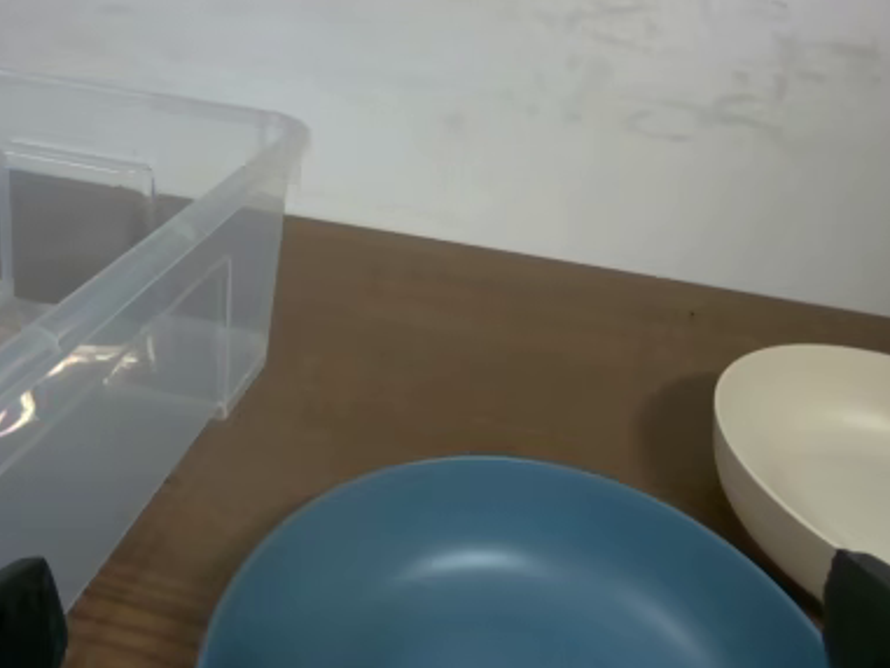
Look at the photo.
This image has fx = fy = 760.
Panning which way, right or left, would be sensible if you want the white bowl seen at x=886, y=461 centred in the shot?
right
In photo terms, if a rope tied to the white bowl seen at x=886, y=461 is pulled rightwards, does the white bowl seen at x=886, y=461 move away from the centre or toward the centre?
away from the centre
